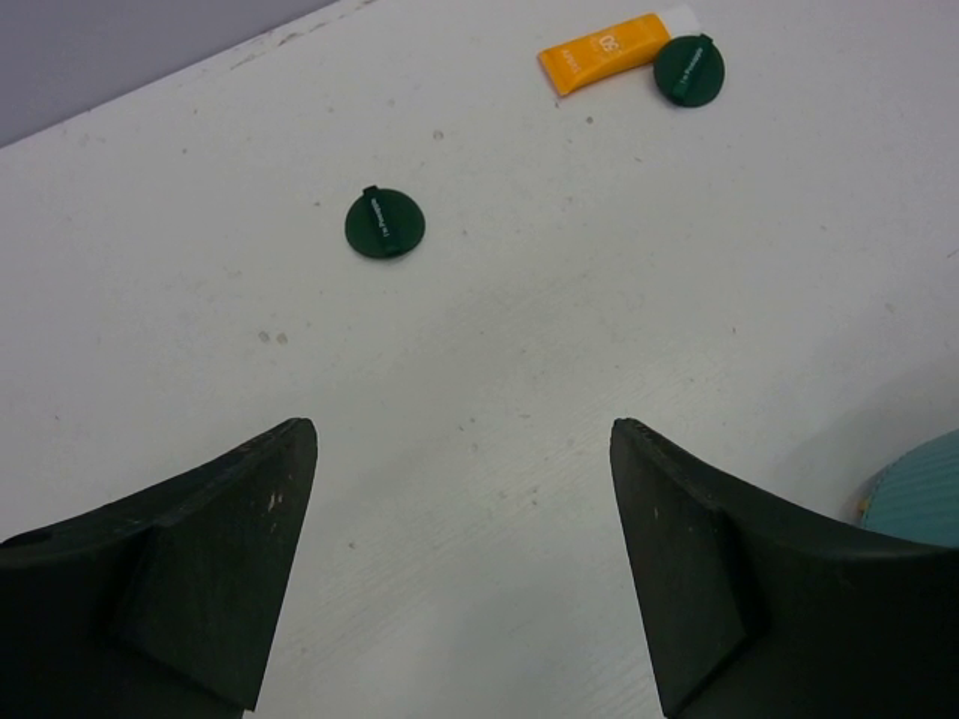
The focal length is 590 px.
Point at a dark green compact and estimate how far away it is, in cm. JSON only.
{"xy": [384, 220], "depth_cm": 37.4}
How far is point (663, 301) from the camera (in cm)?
36.4
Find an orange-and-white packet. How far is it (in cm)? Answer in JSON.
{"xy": [631, 44], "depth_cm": 41.7}
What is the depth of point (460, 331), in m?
0.358
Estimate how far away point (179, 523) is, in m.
0.084
